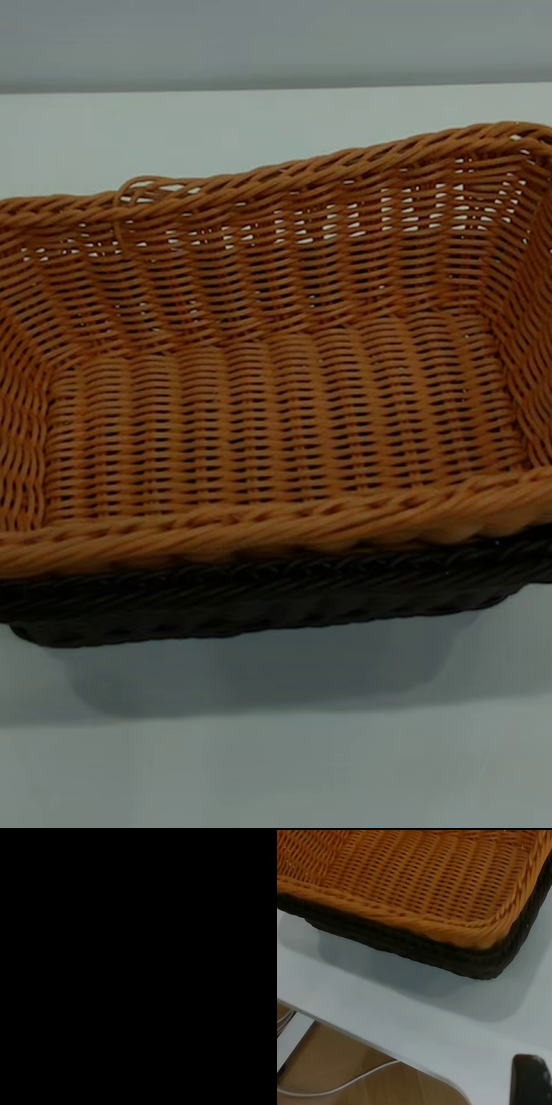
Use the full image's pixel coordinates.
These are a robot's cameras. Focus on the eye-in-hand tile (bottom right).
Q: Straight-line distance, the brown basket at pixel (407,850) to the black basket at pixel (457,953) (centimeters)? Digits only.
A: 18.3
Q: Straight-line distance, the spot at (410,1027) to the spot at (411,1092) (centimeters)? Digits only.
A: 83.6
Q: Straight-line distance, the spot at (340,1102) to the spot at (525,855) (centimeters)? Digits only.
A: 100.1
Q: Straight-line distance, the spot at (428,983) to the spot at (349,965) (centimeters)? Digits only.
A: 9.4
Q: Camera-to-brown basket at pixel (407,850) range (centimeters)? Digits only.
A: 56.6
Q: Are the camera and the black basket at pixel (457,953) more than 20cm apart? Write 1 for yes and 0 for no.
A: 1
